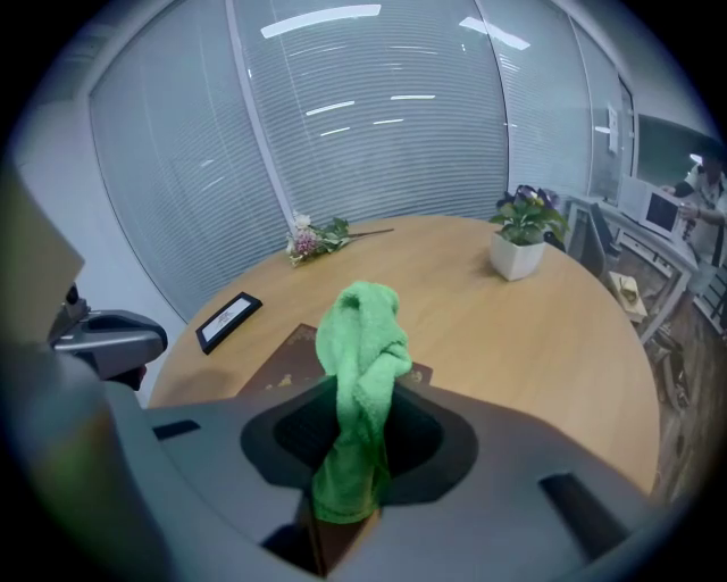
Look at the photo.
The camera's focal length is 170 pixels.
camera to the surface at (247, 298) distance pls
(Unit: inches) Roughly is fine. 14 in.
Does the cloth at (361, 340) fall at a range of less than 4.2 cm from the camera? No.
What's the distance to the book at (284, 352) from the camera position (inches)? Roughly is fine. 6 in.
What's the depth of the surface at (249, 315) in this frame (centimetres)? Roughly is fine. 32 cm.
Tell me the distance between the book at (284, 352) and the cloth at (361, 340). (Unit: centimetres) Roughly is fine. 11 cm.
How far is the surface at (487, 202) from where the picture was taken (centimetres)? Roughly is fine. 72 cm.
